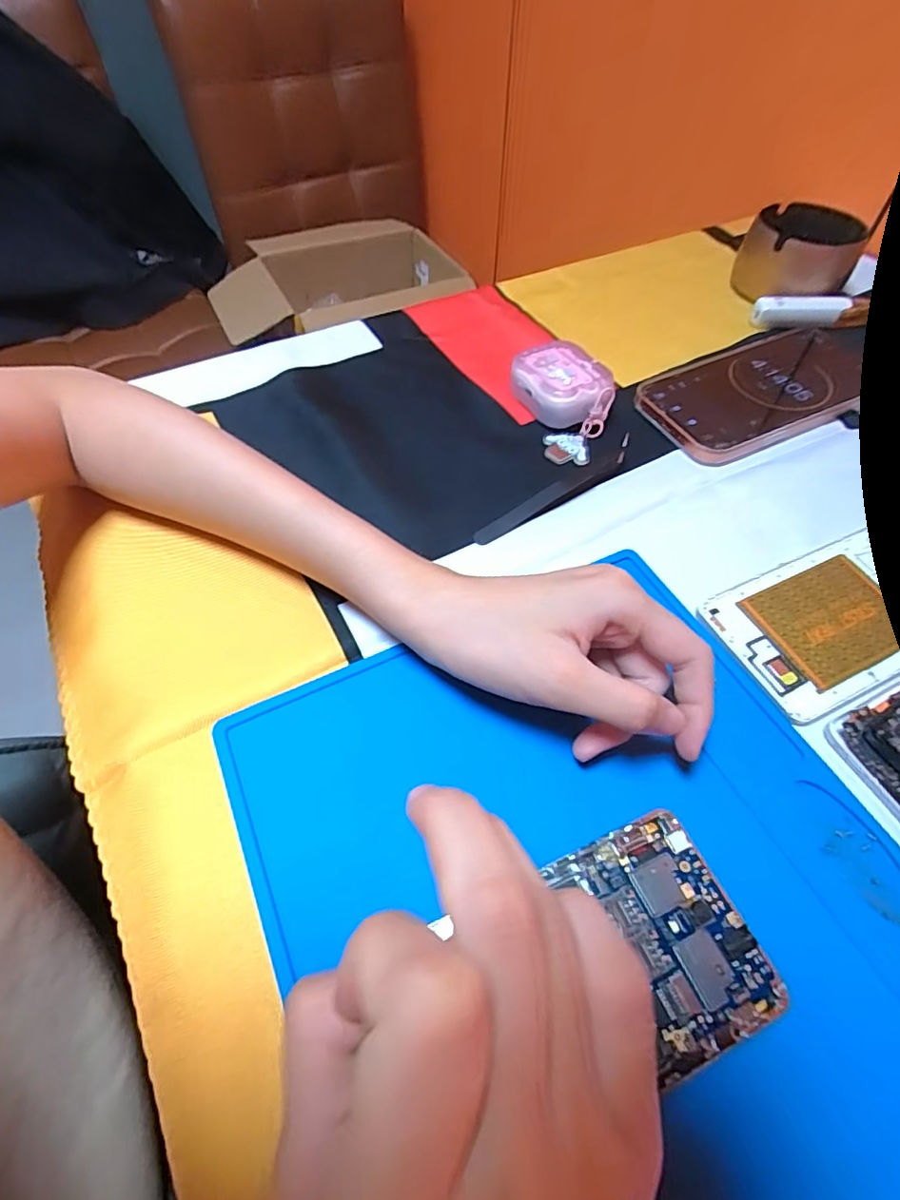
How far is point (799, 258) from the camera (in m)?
0.417
